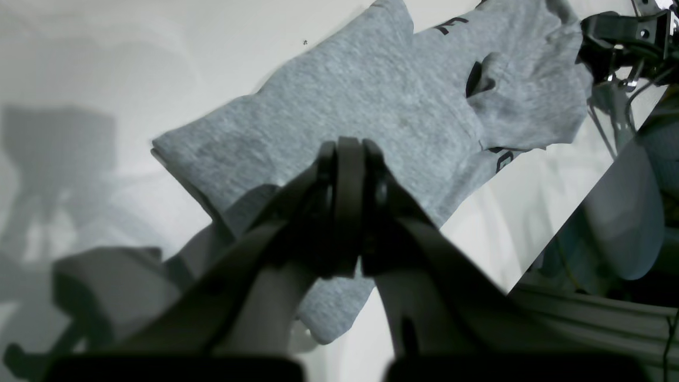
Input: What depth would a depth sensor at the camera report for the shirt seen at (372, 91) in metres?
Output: ~0.265 metres
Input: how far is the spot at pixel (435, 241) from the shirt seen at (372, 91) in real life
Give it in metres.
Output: ~0.212 metres
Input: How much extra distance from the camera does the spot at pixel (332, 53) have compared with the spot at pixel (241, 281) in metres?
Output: ~0.186 metres
